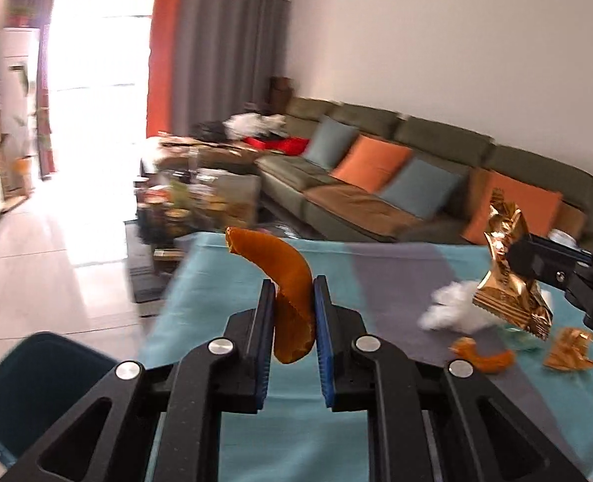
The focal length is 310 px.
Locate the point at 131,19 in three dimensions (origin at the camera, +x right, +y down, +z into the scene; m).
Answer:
(-1.970, -2.554, 2.508)

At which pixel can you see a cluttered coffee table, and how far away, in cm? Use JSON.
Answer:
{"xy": [199, 196], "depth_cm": 111.8}

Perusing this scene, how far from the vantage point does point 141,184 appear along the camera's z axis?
1.251 metres

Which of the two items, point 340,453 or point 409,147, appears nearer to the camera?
point 340,453

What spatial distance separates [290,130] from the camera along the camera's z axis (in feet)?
9.506

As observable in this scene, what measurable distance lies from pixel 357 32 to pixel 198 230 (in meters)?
2.541

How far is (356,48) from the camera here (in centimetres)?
246.0

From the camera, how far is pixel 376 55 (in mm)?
2276

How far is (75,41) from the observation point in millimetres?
2269

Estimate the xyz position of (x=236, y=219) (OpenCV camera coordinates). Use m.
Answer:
(-0.217, -0.074, 1.085)

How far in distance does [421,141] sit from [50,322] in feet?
7.747

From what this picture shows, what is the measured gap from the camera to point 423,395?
0.065 m

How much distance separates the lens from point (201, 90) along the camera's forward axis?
126.81 inches

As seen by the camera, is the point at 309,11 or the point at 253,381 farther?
the point at 309,11

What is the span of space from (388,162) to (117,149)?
10.365 ft

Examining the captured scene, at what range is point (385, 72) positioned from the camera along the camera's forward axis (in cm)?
224.4

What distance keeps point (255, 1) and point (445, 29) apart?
2.559m

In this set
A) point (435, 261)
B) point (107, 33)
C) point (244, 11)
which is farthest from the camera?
point (244, 11)

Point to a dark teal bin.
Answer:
(36, 378)
